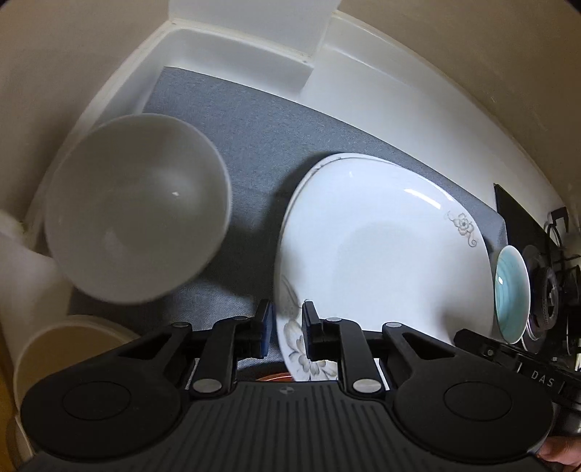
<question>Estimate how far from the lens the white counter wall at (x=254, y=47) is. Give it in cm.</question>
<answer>20.3 cm.</answer>
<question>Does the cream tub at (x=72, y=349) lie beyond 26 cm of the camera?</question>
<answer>No.</answer>
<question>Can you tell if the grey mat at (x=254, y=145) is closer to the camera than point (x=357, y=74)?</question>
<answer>Yes.</answer>
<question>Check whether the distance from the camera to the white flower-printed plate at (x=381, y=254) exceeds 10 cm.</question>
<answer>Yes.</answer>
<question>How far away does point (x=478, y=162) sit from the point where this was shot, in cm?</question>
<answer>35.4 cm.</answer>
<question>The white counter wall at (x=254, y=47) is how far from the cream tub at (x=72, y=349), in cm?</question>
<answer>27.8 cm.</answer>
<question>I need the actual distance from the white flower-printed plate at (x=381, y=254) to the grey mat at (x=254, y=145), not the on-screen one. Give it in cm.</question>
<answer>14.4 cm.</answer>
